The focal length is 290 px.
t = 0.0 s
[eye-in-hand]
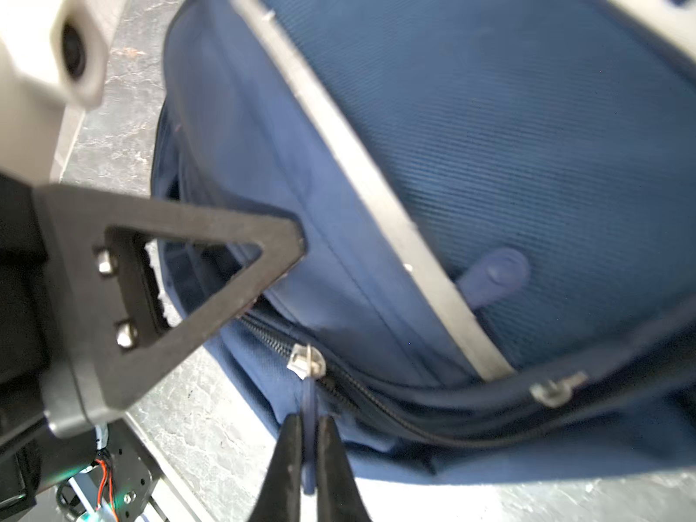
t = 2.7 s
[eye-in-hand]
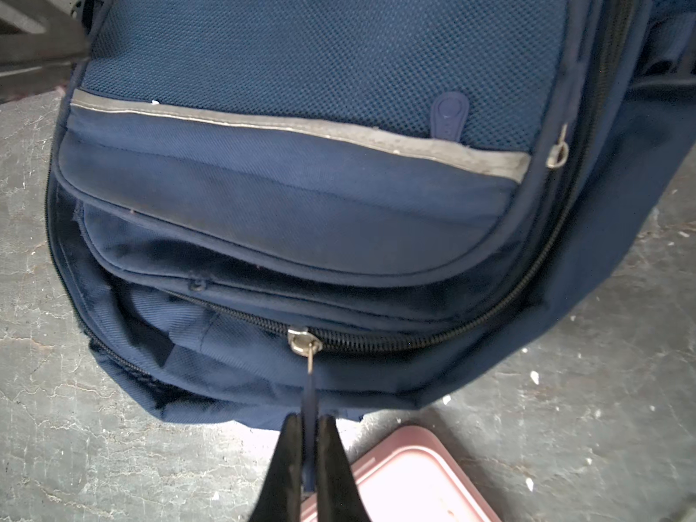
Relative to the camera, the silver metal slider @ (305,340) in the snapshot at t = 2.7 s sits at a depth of 5in.
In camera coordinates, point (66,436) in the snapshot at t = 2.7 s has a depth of 9in.
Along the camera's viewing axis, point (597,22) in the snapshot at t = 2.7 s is 4in out.
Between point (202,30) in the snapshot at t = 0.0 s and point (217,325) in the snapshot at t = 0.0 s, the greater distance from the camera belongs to point (202,30) in the snapshot at t = 0.0 s.
